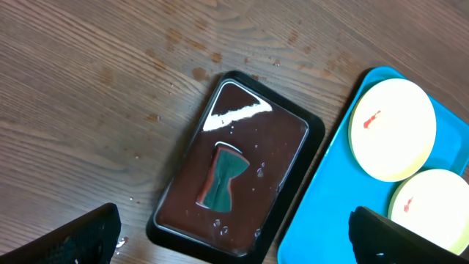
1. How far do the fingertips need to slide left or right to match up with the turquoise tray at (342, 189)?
right 196 millimeters
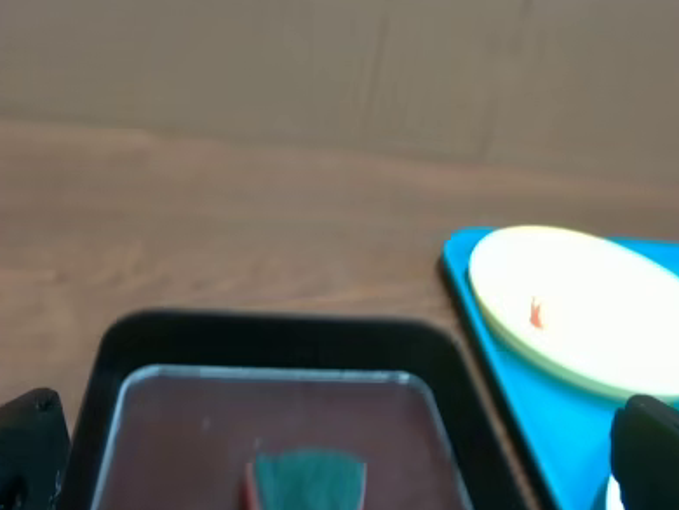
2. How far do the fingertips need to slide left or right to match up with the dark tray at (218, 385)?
left 67 millimeters
